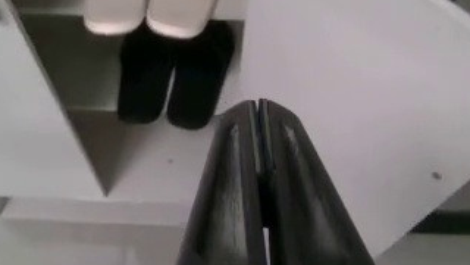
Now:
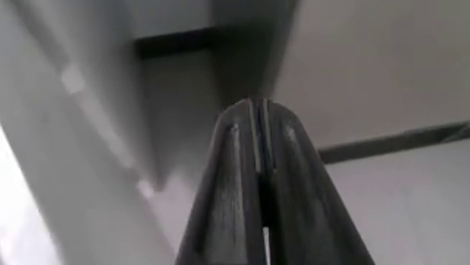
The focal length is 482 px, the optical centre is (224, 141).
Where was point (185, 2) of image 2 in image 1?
hidden
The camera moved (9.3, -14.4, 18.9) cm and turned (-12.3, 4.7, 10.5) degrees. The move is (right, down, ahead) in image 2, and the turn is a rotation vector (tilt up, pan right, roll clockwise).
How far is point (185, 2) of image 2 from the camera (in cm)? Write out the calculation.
Match in image 1: hidden, so can't triangulate
Depth by eye ≈ 90.3 cm
